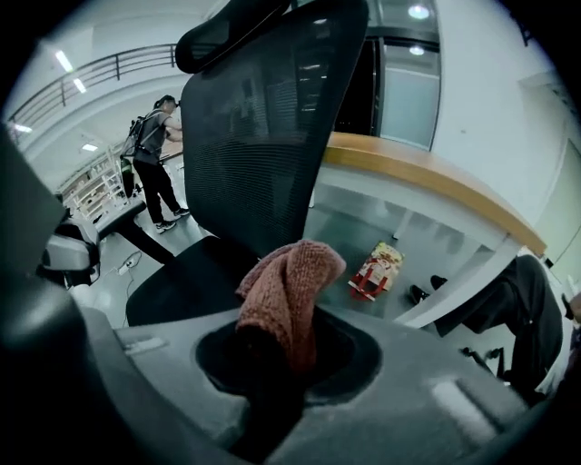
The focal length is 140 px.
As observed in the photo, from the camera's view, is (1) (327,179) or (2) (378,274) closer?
(1) (327,179)

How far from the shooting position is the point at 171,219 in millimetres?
1537

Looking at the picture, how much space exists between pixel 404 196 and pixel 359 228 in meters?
1.107

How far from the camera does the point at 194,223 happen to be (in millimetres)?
1393

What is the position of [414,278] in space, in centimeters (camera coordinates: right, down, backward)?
(85.9, 29.9, -75.5)

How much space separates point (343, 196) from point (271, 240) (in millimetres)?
1583

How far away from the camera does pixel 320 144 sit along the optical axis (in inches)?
5.40

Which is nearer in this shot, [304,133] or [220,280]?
[304,133]

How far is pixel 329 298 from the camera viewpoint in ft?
2.437

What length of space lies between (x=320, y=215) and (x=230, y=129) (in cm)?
119.1

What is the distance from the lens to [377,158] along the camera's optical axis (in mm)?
139

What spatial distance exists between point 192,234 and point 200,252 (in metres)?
1.068

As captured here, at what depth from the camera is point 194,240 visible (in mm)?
1188

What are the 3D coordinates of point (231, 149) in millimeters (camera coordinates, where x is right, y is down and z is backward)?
(-109, -155, -211)

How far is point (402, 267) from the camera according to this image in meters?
0.832

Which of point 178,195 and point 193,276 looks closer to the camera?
point 193,276

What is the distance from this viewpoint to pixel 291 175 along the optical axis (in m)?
0.171
